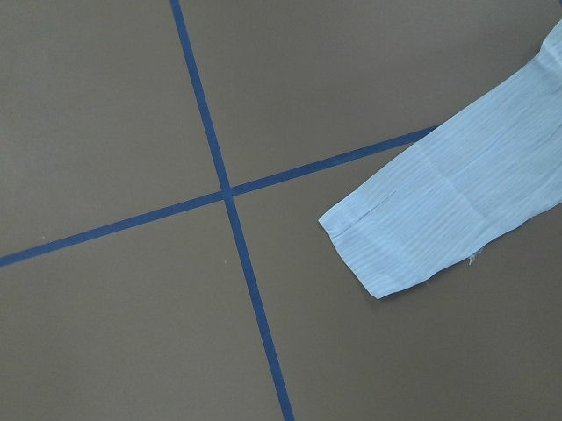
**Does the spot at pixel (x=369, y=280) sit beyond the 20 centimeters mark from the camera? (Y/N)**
Y

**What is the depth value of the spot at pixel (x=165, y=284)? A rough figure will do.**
The camera is 42 centimeters from the spot at pixel (x=165, y=284).

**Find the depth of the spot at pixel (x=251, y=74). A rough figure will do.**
Its depth is about 44 centimeters.

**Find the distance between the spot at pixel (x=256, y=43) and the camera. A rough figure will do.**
45 centimeters, roughly.

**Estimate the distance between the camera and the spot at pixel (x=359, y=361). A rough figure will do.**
Around 40 centimeters.

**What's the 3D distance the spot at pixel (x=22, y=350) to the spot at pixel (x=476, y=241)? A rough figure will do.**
approx 48 centimeters

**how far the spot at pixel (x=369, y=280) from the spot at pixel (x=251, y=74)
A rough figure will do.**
Roughly 25 centimeters.

